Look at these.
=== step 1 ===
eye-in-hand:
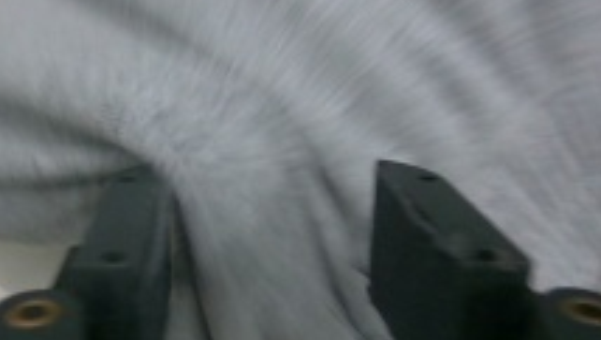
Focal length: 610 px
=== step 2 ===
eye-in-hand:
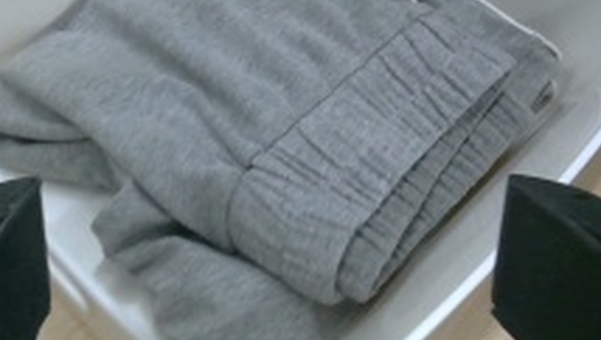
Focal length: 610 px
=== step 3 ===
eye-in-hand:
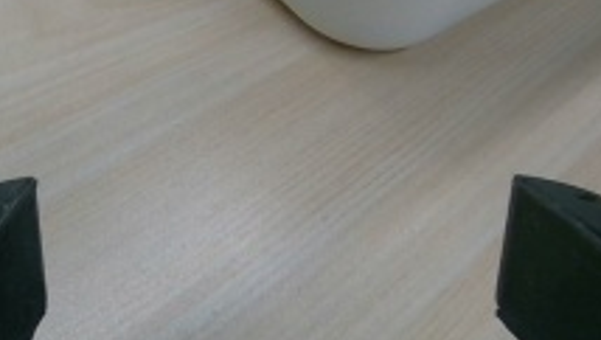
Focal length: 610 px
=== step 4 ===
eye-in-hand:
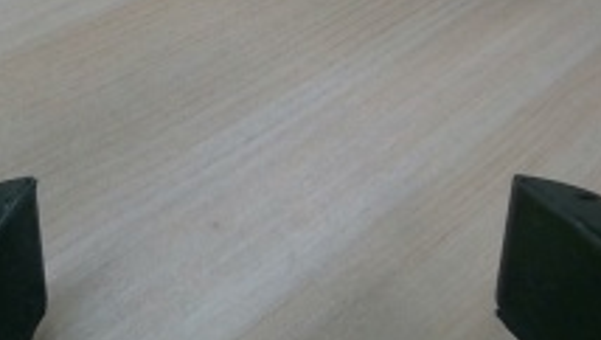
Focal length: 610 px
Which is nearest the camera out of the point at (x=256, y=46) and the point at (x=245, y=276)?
the point at (x=245, y=276)
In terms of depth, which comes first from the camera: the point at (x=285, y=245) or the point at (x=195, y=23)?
the point at (x=285, y=245)
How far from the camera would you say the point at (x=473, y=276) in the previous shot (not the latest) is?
~6.6 inches
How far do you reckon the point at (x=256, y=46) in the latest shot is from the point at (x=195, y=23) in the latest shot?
~0.6 inches
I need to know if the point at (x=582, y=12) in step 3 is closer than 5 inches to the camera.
no
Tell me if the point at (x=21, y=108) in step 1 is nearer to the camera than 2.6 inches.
no
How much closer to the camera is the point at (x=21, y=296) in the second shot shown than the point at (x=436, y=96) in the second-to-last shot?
5.2 inches
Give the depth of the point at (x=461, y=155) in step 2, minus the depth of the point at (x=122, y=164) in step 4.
5.3 inches
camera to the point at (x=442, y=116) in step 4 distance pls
~5.8 inches
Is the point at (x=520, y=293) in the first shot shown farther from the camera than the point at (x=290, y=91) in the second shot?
no
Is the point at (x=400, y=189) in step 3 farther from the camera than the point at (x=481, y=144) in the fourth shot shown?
yes
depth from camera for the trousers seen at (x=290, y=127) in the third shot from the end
~9.0 inches
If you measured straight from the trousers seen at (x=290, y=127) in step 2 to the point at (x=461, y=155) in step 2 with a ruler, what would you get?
~3.0 inches
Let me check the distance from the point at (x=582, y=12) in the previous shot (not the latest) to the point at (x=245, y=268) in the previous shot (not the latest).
~7.1 inches
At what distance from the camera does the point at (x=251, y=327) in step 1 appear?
~4.7 inches
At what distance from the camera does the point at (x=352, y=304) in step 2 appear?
~9.2 inches
